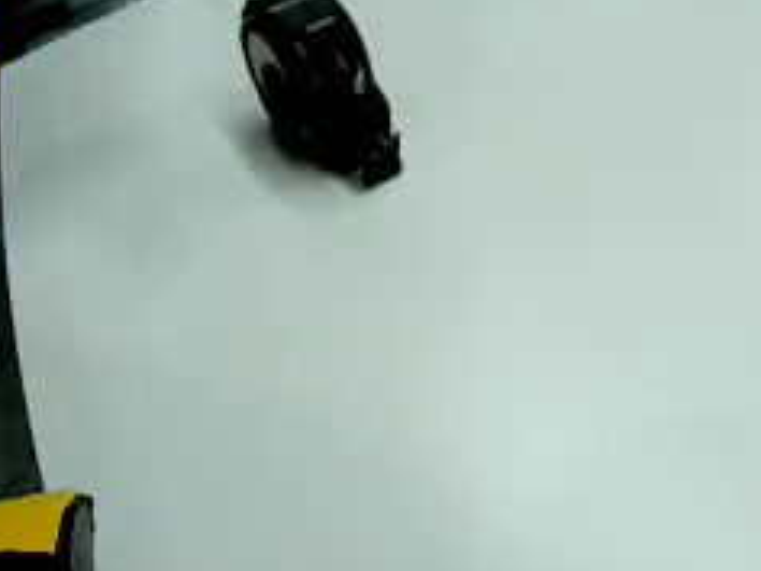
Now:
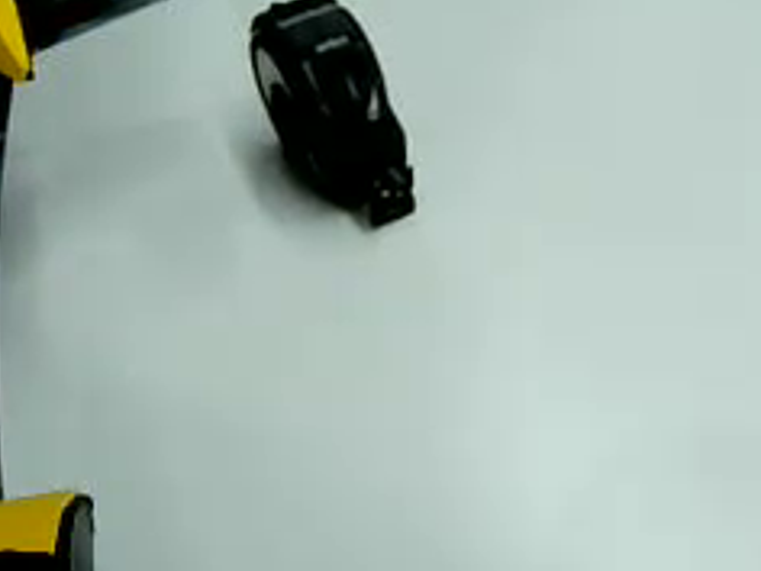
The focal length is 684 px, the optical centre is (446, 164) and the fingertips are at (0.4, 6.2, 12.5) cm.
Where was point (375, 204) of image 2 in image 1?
[366, 168]
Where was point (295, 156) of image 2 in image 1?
[286, 132]
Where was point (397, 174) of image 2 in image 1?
[384, 141]
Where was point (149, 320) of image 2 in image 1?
[148, 297]
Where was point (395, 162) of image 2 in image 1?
[381, 130]
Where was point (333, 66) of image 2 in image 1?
[323, 43]
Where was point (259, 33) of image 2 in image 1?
[250, 19]
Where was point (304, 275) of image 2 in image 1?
[294, 248]
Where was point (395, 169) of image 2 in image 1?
[382, 136]
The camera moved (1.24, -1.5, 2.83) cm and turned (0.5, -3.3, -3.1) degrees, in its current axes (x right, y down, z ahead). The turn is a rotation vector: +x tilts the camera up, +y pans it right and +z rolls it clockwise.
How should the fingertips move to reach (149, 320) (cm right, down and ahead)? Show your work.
Match in image 1: (148, 297)
Lens distortion: too large to triangulate
Estimated depth: about 26.6 cm
Right of the camera: about -12.6 cm
Down from the camera: about 6.6 cm
From the fingertips = (right, down, depth) - fingertips = (-12.6, 6.6, 26.6) - (0.4, 6.2, 12.5) = (-13.0, 0.4, 14.1) cm
Between the fingers? no
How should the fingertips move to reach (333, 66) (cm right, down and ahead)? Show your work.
Match in image 1: (323, 43)
Lens distortion: small
With the camera's turn undone = (323, 43) rotated by (-0.5, 3.3, 3.1) degrees = (370, 45)
Parallax in x = 370 - 333 = 37 px
Pixels from centre = 370 - 446 = -76 px
Depth = (focal length * move right - pixels from centre * move ahead) / parallax = (684 * 1.24 - (-76) * 2.83) / 37 = (848.16 - (-215.08)) / 37 = 1063.24 / 37 = 28.7 cm
Right of the camera = (x - centre x) * depth / focal length = (333 - 446) * 28.7 / 684 = -4.7 cm
Down from the camera = (y - centre y) * depth / focal length = (66 - 164) * 28.7 / 684 = -4.1 cm
From the fingertips = (right, down, depth) - fingertips = (-4.7, -4.1, 28.7) - (0.4, 6.2, 12.5) = (-5.1, -10.3, 16.2) cm
Between the fingers? no
